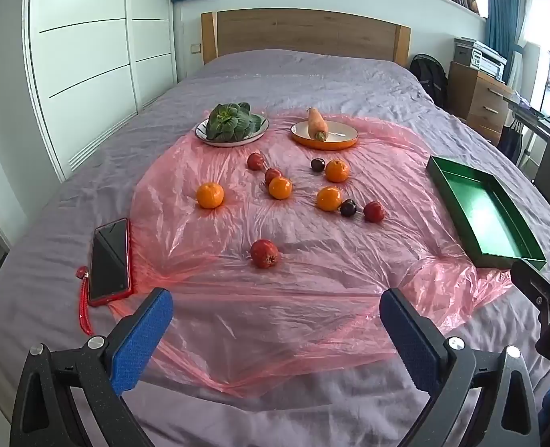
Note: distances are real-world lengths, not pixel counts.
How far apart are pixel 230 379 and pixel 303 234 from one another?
0.695 feet

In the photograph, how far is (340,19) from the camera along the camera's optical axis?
1.257 metres

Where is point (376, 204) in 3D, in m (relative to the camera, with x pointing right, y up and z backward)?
(0.155, 0.028, -0.354)

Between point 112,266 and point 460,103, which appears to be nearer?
point 112,266

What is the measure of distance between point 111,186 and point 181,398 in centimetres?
41.4

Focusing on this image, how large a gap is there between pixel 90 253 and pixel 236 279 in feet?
0.838

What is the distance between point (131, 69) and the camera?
103.2cm

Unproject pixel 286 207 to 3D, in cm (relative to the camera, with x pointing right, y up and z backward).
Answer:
(1.9, 2.5, -38.6)

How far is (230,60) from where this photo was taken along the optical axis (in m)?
1.278

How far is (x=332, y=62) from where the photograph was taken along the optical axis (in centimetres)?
122.1

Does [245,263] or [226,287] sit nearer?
[226,287]

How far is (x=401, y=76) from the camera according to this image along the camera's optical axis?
3.994ft

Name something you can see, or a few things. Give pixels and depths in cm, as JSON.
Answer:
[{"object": "empty green tray", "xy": [485, 213], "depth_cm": 38.0}, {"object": "pink plastic sheet", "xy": [293, 301], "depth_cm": 26.3}, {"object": "red-cased phone", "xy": [109, 262], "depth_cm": 30.4}, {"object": "carrot", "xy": [323, 131], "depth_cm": 53.3}]

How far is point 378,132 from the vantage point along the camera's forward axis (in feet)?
1.921

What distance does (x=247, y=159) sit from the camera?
46.0 cm

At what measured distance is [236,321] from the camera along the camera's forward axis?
0.246 meters

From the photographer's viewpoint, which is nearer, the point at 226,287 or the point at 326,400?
the point at 326,400

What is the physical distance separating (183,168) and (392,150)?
17.79 inches
